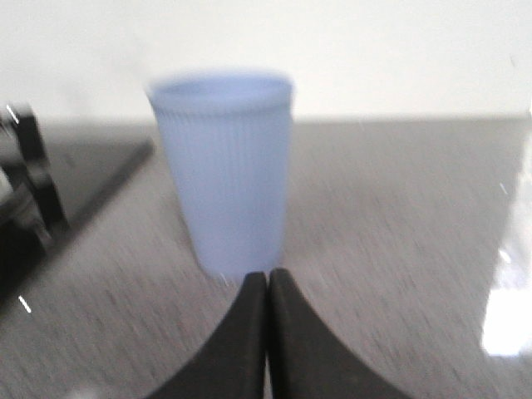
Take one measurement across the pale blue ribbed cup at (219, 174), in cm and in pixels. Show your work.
Physical size ≈ 6.5 cm
Edge pixels: (172, 174), (286, 174)
Size in the image = 286 - 172 = 114 px
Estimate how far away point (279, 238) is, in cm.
26.1
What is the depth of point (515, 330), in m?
0.21
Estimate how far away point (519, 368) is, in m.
0.18
